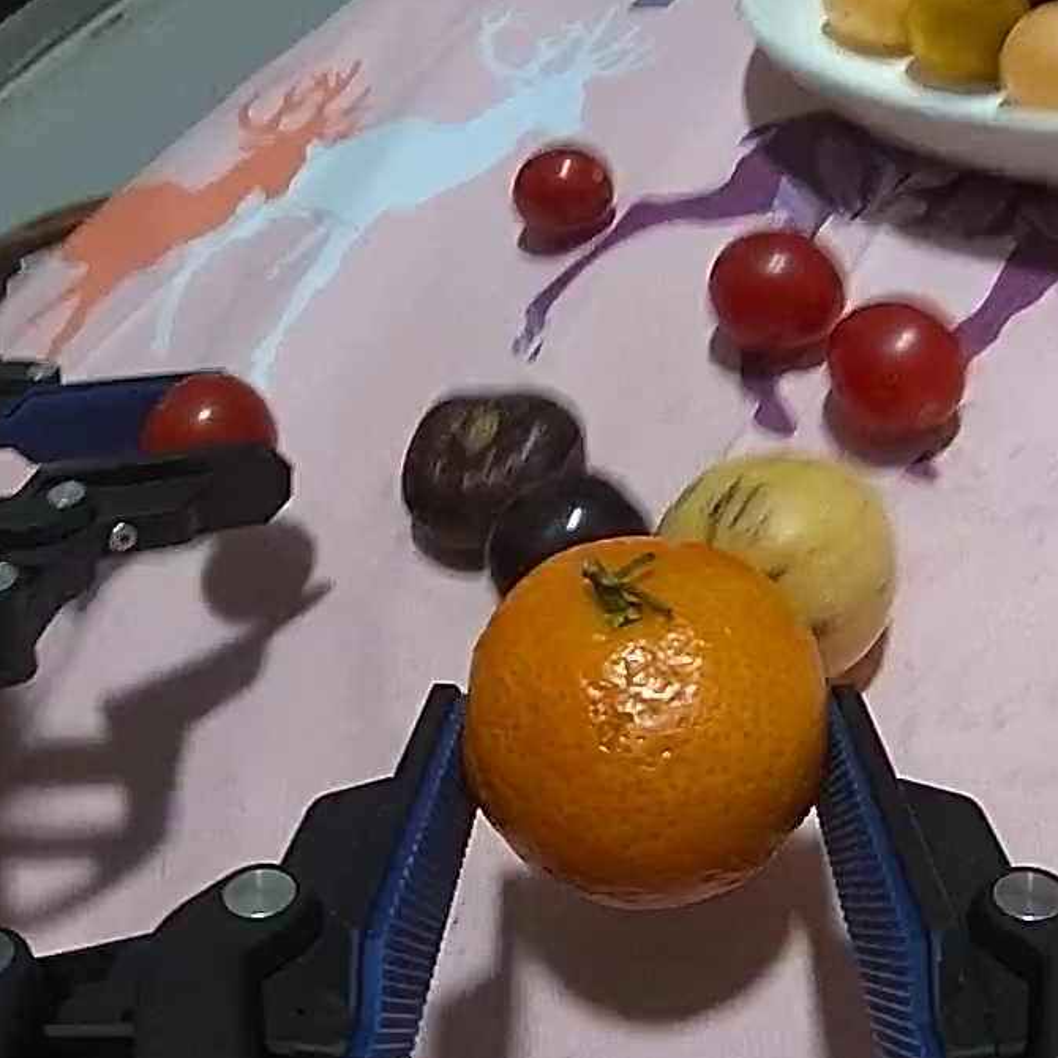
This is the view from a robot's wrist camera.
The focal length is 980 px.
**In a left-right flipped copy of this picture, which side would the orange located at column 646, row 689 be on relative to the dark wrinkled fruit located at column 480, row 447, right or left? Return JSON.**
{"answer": "left"}

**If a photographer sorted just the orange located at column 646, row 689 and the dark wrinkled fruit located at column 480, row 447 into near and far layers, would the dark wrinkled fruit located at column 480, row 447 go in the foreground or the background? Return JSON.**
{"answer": "the background"}

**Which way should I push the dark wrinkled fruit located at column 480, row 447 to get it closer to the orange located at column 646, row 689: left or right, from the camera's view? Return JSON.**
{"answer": "right"}

